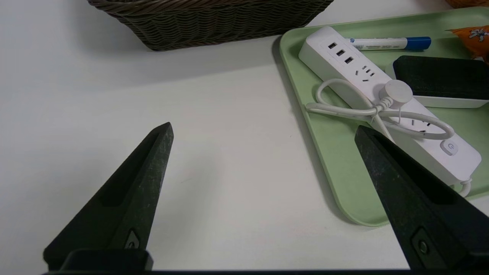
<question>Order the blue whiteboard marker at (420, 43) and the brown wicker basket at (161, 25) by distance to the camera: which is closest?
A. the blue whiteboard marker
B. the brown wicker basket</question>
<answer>B.</answer>
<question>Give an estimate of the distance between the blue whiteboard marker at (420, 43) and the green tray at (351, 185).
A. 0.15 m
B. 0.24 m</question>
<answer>B.</answer>
